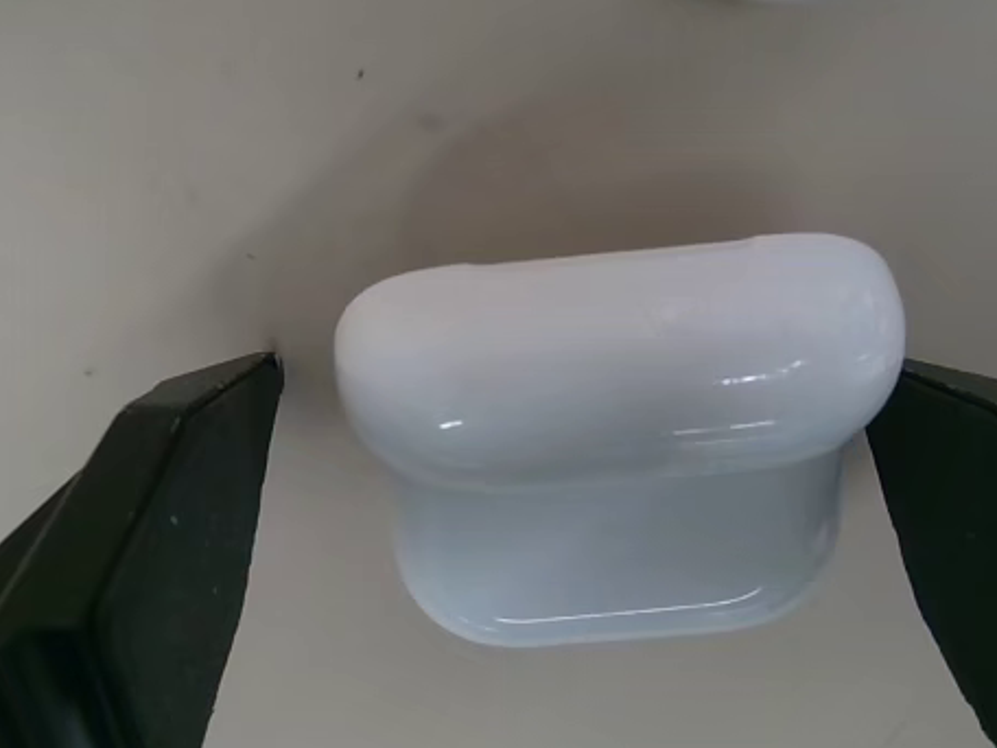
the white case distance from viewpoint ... 7.4 centimetres.
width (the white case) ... 4.4 centimetres.
